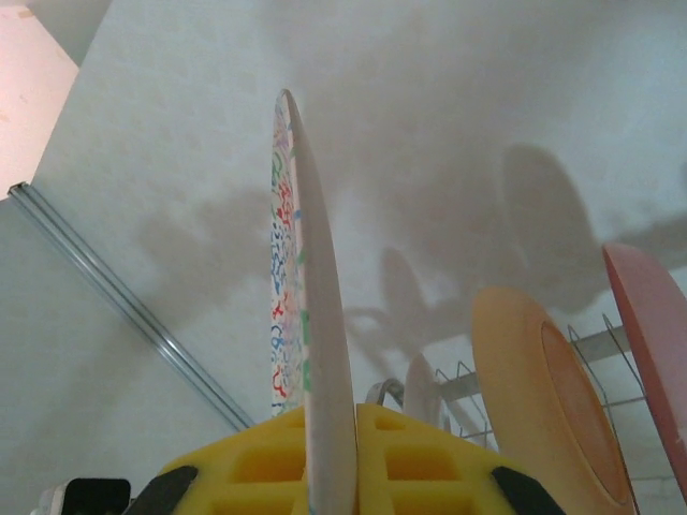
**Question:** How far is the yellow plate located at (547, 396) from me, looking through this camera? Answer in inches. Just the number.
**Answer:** 9.4

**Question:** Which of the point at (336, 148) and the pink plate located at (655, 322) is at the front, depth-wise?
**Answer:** pink plate located at (655, 322)

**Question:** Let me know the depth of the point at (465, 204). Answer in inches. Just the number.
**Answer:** 18.7

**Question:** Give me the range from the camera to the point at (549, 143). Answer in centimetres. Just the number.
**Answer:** 41.1

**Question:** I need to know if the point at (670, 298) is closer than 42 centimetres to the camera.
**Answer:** yes

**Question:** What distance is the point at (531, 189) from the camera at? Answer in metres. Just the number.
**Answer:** 0.440

